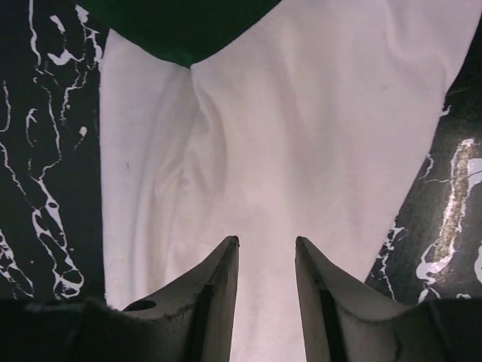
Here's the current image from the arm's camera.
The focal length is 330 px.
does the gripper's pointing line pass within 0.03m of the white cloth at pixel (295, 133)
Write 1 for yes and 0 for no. 1
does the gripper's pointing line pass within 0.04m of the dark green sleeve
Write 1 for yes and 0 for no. 0
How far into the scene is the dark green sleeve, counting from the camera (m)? About 0.183m from the camera.
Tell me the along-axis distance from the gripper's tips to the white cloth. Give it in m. About 0.084m, forward only.
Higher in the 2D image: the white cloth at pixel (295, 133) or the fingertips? In the 2D image, the white cloth at pixel (295, 133) appears higher than the fingertips.
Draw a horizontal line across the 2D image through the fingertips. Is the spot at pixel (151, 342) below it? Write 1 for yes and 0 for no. 1.
